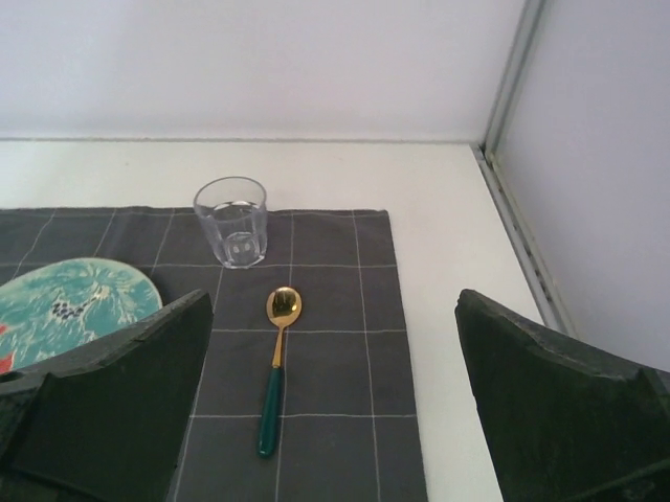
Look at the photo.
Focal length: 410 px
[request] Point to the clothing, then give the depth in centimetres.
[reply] Clothing not visible.
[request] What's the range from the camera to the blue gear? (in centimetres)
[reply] Not in frame.
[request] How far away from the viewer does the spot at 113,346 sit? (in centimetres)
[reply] 9.2
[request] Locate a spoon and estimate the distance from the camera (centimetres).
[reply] 277,366, 42.0 centimeters
